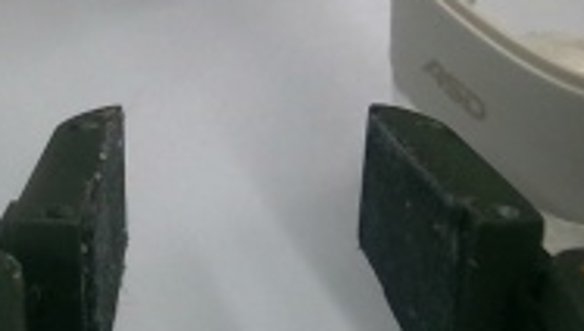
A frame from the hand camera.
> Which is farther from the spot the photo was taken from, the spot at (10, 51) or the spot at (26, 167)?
the spot at (10, 51)
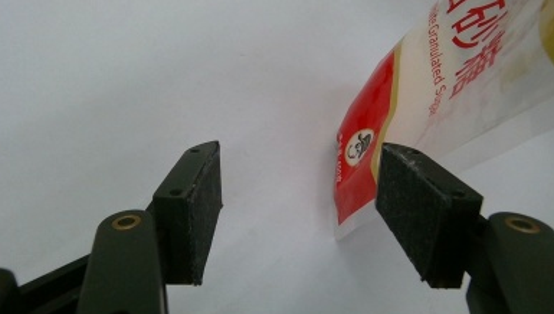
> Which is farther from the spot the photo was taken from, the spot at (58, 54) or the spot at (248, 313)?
the spot at (58, 54)
